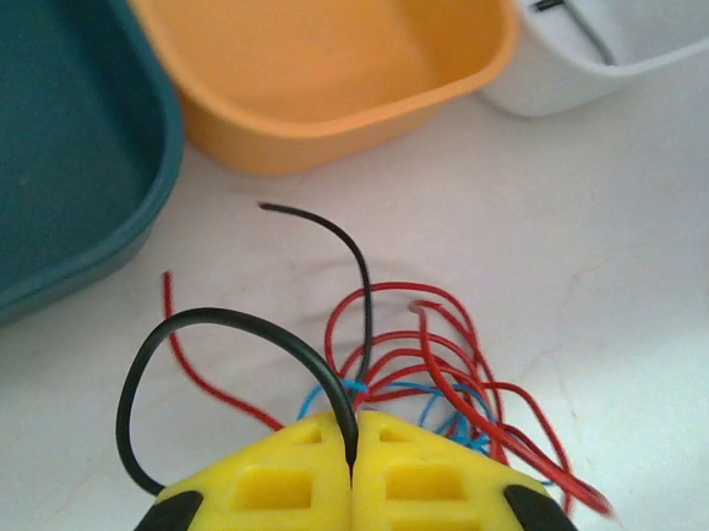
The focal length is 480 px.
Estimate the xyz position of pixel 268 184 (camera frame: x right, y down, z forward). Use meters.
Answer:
(-0.041, -0.039, 0.230)

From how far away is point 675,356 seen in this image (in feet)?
0.946

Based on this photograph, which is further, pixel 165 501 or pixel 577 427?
pixel 577 427

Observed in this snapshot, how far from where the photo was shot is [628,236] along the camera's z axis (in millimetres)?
300

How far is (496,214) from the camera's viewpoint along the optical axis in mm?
270

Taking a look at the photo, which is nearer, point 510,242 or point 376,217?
point 376,217

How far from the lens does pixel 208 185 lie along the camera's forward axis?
0.219m

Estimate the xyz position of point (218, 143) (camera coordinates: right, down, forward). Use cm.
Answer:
(-5.5, -4.9, 19.3)

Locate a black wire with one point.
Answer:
(229, 318)

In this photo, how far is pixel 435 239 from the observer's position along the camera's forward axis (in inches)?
9.95

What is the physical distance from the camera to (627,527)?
0.249 meters

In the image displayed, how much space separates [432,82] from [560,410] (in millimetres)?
189

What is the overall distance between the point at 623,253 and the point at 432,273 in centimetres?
13.4

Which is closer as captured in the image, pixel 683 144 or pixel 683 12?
pixel 683 12

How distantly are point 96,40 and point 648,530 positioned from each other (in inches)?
13.72

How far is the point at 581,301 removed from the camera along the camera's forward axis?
0.902 feet

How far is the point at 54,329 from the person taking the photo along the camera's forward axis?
0.186 meters

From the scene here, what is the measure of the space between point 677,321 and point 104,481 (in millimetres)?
318
